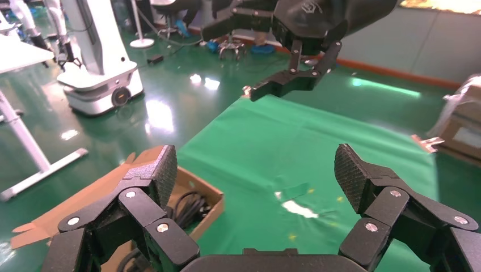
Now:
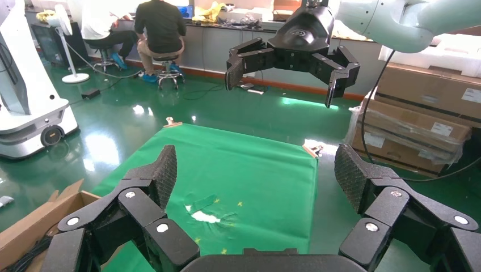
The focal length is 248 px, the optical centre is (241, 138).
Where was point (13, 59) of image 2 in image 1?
[93, 19]
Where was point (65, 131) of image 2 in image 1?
[132, 94]
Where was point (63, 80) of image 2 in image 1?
[130, 44]
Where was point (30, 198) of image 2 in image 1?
[100, 153]
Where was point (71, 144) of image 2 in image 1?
[135, 107]
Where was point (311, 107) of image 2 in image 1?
[386, 92]
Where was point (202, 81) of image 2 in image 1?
[263, 54]
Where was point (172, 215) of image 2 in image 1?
[260, 200]
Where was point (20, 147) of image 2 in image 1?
[94, 104]
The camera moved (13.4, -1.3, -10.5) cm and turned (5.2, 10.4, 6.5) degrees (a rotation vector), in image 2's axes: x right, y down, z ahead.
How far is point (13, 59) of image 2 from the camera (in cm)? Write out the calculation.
Same point in image 1: (93, 19)
Lens distortion: small
Without the rotation = (93, 19) rotated by (-5.2, -10.4, -6.5) degrees = (18, 53)
Parallax in y = 53 - 59 = -6 px, too small to triangulate
Depth by eye ≈ 180.8 cm
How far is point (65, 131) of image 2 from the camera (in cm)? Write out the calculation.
Same point in image 1: (132, 94)
Lens distortion: small
Without the rotation = (132, 94) rotated by (-5.2, -10.4, -6.5) degrees = (71, 130)
Parallax in x = 71 - 65 = 6 px, too small to triangulate
Depth by eye ≈ 229.0 cm
